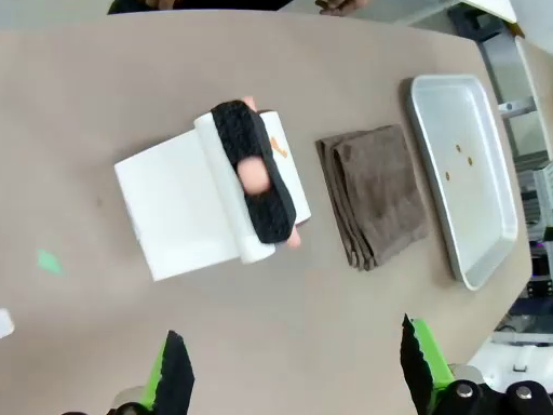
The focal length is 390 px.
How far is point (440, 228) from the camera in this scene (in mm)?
580

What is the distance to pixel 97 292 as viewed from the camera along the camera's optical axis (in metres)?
0.285

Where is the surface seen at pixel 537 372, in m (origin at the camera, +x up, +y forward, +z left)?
(-0.355, 0.671, -0.575)

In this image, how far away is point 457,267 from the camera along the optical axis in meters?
0.568

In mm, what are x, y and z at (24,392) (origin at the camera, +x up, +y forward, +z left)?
(-138, 233, 198)

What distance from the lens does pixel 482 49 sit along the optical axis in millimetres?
3207

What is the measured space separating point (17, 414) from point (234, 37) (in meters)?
0.412

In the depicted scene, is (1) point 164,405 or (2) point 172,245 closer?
(1) point 164,405

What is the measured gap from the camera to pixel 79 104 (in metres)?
0.295

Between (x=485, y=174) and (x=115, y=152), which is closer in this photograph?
(x=115, y=152)

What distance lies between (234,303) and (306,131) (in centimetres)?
20.7

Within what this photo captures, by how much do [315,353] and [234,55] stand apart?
0.333 meters

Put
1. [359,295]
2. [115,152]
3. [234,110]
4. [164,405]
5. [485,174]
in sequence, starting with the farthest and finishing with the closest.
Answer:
[485,174] → [359,295] → [115,152] → [234,110] → [164,405]

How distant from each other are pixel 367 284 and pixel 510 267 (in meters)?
0.495

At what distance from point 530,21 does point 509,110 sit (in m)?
2.014

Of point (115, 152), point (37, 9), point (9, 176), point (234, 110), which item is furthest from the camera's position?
point (37, 9)

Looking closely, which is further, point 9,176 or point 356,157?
point 356,157

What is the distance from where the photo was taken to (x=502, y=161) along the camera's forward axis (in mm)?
736

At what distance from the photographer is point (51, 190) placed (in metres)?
0.274

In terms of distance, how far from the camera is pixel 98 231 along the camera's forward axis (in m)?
0.293

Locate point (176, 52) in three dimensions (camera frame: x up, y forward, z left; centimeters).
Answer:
(15.2, 35.4, 9.8)

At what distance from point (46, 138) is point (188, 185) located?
126 mm

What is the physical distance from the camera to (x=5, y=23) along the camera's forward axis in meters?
0.909
